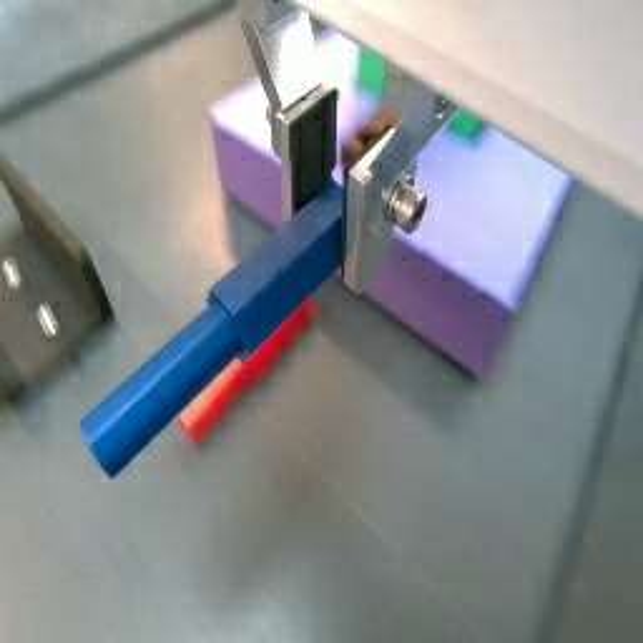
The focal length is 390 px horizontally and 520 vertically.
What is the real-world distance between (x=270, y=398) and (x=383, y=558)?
0.092 m

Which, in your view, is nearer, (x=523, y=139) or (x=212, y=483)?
(x=523, y=139)

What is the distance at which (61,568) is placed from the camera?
18.8 centimetres

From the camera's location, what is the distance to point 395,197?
0.121m

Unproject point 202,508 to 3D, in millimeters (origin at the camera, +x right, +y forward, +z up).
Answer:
(-59, 204, -73)

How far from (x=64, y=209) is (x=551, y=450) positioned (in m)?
0.379

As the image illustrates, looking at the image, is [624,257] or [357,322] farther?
[624,257]

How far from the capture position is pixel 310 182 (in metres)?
0.149

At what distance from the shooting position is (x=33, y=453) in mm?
217

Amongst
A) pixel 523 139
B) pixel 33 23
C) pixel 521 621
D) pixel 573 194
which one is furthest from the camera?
pixel 33 23

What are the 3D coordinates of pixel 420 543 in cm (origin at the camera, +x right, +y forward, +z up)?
(5.3, 19.6, -8.4)

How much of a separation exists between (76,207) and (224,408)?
0.205 meters

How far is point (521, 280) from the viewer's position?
21.2 cm

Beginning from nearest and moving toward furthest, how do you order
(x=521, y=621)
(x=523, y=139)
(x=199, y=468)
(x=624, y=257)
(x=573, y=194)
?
(x=523, y=139)
(x=521, y=621)
(x=199, y=468)
(x=624, y=257)
(x=573, y=194)

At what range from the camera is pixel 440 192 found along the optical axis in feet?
0.823

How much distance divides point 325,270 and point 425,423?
0.122 m

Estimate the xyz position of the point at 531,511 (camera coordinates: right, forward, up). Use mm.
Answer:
(114, 205, -75)

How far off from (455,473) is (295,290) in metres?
0.136

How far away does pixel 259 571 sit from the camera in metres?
0.189

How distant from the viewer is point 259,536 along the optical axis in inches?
7.76

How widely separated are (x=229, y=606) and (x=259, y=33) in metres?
0.179

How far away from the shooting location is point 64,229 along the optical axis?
0.773 feet

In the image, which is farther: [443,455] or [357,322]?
[357,322]
